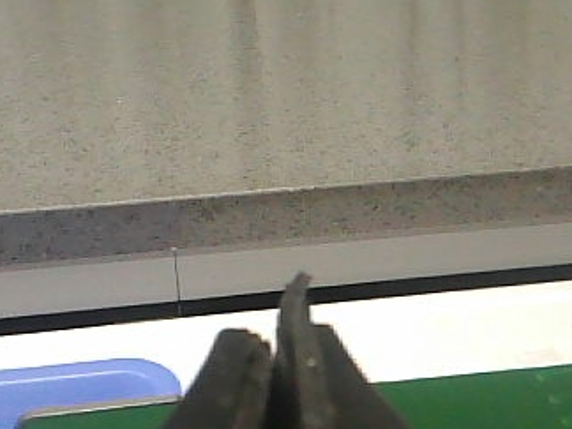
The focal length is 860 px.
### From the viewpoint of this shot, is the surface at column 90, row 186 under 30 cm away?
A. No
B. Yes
A.

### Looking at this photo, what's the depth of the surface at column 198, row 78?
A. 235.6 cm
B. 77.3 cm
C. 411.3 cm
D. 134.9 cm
B.

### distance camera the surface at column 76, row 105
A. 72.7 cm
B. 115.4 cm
A.

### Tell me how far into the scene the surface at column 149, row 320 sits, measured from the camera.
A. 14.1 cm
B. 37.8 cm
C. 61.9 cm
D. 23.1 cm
C.

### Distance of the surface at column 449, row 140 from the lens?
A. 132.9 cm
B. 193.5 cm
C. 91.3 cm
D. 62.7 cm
D.

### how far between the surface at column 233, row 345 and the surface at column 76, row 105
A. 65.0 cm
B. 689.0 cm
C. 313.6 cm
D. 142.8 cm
A.

